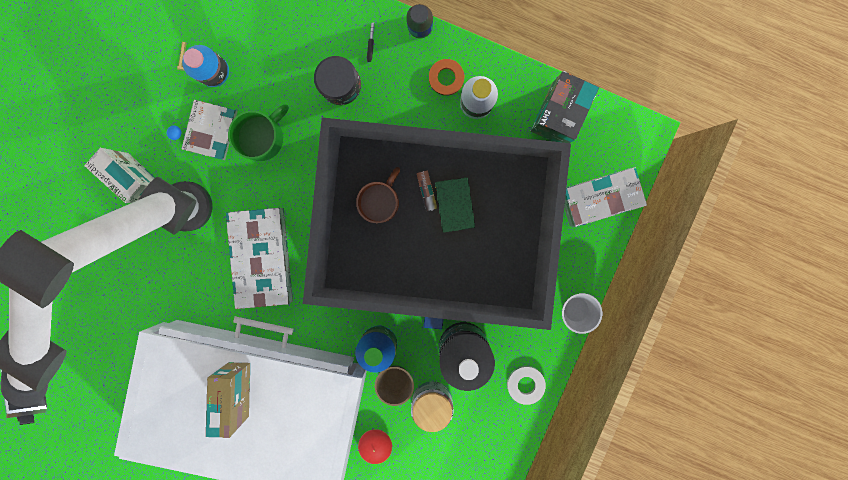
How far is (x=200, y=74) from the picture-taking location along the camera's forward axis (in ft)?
6.24

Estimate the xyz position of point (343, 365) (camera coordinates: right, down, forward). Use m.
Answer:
(-0.134, 0.210, 1.898)

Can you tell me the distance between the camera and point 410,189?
6.665 feet

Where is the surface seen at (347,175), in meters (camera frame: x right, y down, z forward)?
(-0.137, -0.115, 2.032)

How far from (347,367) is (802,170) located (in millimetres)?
1422

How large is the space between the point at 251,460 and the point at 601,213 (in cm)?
72.1

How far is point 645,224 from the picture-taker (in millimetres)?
2231

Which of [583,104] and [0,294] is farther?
[0,294]

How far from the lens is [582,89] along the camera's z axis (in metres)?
1.85

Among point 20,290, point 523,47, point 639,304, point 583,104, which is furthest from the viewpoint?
point 523,47

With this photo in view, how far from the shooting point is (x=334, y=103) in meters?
2.00

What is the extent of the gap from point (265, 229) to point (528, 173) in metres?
0.48

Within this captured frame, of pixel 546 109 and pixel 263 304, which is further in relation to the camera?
pixel 263 304

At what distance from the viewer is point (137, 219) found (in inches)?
66.00

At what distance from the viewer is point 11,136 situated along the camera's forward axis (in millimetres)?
2039

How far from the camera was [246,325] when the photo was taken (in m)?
2.04

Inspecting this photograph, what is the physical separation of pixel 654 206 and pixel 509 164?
0.36 meters
